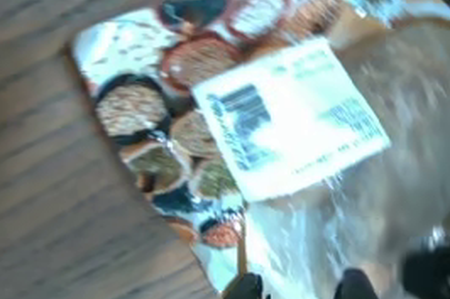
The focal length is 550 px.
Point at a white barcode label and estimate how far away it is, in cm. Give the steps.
Pixel: (288, 120)
Edge pixels: (222, 152), (354, 86)
Size in the image = sqrt((354 - 222)^2 + (152 - 86)^2) = 148 px
Actual size: about 4.7 cm
Depth = focal length * actual size / size in the image = 550 * 4.7 / 148 = 17.5 cm
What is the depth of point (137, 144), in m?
0.164
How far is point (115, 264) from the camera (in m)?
0.170
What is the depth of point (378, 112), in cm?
18.0
